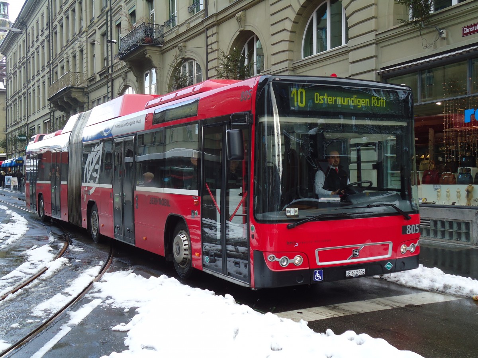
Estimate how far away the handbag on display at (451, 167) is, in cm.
1147.7
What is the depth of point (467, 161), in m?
11.117
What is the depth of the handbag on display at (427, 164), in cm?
1189.1
